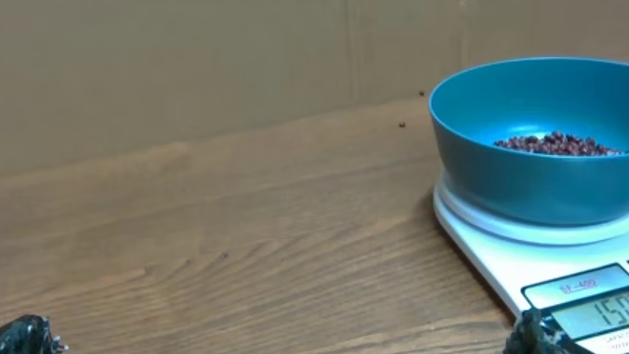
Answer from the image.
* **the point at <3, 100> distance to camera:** 54 centimeters
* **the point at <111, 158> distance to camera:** 59 centimeters
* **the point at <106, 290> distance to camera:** 37 centimeters
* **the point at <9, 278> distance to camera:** 40 centimeters
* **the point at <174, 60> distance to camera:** 56 centimeters
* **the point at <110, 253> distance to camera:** 41 centimeters
